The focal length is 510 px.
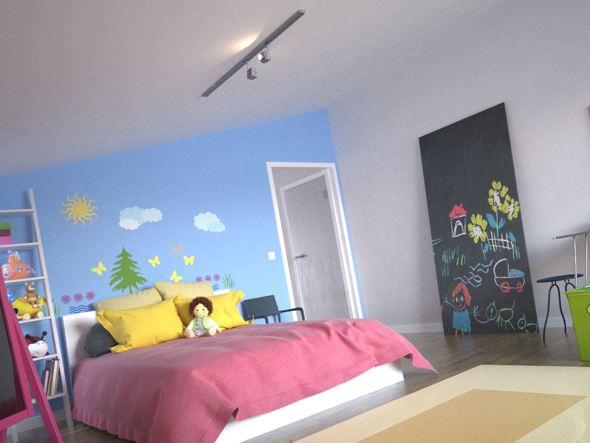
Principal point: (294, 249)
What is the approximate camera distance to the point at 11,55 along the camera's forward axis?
86.4 inches

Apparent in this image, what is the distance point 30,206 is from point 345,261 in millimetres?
3497

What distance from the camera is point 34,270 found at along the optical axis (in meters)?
4.08

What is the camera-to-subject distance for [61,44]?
226cm

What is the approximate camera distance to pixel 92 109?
3.25 meters

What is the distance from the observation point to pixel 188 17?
2.44 meters

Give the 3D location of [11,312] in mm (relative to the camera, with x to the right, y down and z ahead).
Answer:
(-1326, 293, 2389)

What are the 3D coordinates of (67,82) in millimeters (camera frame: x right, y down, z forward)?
(-1200, -880, 2694)

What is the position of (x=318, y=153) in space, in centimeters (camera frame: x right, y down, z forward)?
(28, -115, 615)

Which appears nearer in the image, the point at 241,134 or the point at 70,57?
the point at 70,57

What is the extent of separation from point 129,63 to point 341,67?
2.31 m

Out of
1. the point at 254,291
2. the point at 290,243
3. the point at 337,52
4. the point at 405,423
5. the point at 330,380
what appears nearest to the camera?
the point at 405,423

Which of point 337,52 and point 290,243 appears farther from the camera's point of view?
point 290,243

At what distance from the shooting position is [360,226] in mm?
6084

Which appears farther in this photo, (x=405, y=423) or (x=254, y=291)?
(x=254, y=291)

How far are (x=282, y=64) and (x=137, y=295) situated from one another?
220cm

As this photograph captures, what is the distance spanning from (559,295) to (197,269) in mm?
3161

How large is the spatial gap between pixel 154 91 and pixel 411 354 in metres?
2.37

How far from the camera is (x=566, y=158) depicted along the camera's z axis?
4179 mm

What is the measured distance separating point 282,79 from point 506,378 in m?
2.83

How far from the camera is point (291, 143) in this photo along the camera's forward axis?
5917 mm

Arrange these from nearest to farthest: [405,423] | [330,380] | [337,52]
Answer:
1. [405,423]
2. [330,380]
3. [337,52]

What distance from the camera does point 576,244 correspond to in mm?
4183
